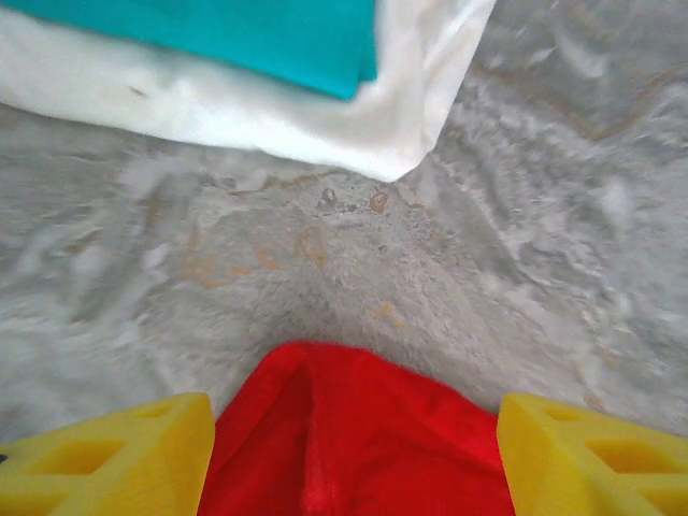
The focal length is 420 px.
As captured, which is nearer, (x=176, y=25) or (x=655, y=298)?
(x=176, y=25)

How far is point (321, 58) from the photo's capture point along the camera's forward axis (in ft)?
0.48

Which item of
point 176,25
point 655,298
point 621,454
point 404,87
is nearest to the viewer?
point 621,454

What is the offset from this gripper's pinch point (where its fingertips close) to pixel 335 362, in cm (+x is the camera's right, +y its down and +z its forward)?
(-0.6, 0.5, 6.8)

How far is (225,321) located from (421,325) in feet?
0.26

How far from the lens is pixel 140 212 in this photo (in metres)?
0.17

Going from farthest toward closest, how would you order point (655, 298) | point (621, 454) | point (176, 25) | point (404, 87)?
point (655, 298) > point (404, 87) > point (176, 25) > point (621, 454)

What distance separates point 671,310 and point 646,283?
1.7cm

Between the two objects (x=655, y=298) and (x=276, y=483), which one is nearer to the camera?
(x=276, y=483)

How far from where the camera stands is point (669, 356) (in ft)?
0.61

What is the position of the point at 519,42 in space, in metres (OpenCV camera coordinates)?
(0.079, -0.100, 0.193)

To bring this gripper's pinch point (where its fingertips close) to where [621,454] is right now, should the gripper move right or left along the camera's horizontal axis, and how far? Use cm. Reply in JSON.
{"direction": "right", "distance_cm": 4.5}

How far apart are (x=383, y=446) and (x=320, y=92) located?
0.437ft

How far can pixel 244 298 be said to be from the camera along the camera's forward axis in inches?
6.60

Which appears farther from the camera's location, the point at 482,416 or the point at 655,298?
the point at 655,298

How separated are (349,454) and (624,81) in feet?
0.68

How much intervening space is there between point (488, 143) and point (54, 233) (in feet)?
0.60

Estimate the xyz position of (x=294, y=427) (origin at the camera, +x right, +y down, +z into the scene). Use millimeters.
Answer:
(-21, 64, 159)

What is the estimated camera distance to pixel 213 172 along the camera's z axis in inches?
6.74

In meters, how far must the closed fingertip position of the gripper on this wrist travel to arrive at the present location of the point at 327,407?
0.07

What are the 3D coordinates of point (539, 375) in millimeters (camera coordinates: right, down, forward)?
(81, 50, 178)

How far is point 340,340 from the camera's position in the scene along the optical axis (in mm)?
170

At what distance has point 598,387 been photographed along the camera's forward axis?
0.18 meters

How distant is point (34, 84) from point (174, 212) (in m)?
0.07

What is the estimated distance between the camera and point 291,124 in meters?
0.16

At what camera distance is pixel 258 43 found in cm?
14.2

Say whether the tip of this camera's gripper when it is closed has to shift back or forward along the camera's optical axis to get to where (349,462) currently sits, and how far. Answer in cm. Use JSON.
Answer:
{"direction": "forward", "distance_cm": 6.1}
